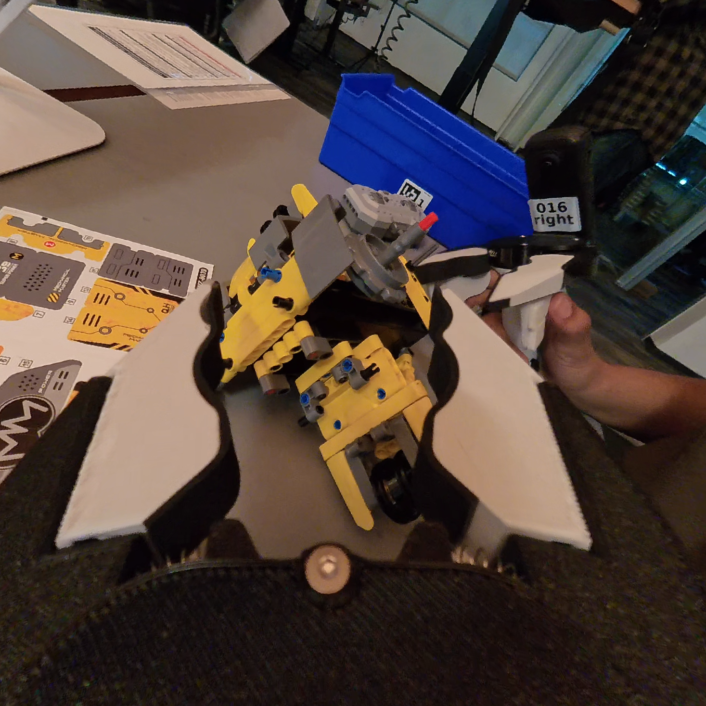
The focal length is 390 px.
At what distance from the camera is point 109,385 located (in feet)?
0.278

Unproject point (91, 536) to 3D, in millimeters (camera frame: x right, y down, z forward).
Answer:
(-40, 28, 60)

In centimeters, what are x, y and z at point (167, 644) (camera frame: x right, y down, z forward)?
(-2.2, 3.4, 4.7)

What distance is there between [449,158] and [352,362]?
13.85 inches

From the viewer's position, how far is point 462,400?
0.087 metres

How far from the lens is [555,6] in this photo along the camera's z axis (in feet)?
5.064

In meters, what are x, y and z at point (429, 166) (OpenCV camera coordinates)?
(0.088, -0.219, 0.440)

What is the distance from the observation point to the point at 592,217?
0.315 m

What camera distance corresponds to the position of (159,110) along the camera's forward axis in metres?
0.385

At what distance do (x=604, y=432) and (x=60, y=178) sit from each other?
53.1 centimetres

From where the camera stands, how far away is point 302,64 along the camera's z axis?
3.617m

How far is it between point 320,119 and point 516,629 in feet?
2.298

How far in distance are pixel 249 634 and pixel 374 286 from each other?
0.422 feet

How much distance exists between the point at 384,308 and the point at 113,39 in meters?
0.543

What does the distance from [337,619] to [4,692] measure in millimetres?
38

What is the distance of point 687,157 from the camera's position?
13.760 feet

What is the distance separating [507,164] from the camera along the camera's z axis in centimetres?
58.5

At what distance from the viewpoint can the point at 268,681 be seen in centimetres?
4.5
